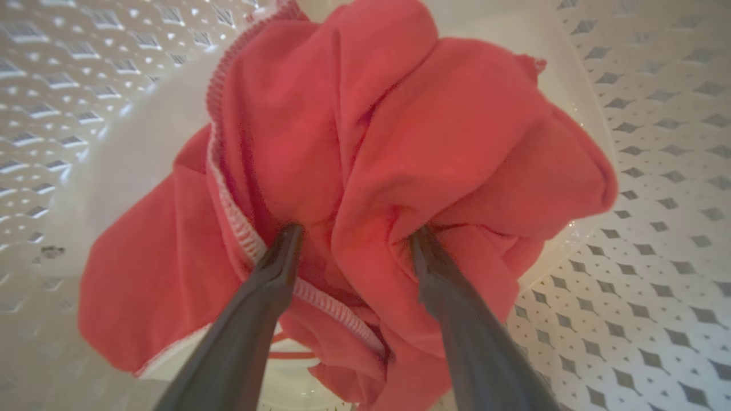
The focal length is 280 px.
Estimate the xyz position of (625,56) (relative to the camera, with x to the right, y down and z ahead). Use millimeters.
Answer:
(87, -47, 88)

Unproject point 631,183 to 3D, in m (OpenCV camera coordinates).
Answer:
(0.112, -0.006, 0.112)

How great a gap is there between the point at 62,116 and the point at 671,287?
227 mm

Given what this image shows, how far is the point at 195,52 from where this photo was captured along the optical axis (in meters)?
0.099

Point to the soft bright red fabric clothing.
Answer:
[457, 131]

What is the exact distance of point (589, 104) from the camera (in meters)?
0.111

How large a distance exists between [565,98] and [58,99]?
7.25 inches

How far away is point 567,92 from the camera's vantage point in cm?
11.7

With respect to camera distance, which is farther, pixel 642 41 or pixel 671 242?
pixel 671 242

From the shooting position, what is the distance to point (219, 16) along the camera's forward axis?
0.300ft

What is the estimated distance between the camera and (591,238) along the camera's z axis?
5.38 inches

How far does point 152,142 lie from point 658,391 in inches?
8.87

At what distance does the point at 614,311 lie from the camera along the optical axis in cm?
11.9

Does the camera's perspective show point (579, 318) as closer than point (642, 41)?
No

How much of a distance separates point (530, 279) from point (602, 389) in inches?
2.22

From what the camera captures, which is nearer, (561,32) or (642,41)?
(642,41)

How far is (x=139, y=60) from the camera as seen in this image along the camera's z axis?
8.7cm

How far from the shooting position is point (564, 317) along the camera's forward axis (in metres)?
0.133
